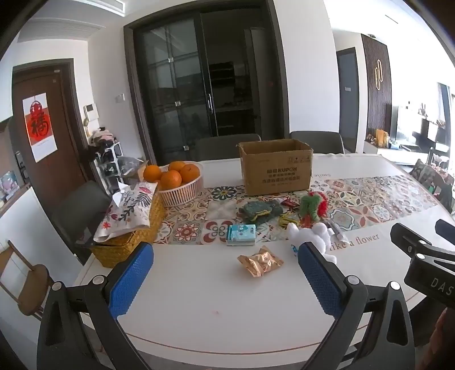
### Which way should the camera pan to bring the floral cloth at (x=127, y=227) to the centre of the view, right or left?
Left.

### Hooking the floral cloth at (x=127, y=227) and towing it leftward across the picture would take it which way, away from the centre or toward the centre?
Away from the centre.

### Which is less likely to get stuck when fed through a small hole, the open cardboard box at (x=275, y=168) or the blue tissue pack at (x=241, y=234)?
The blue tissue pack.

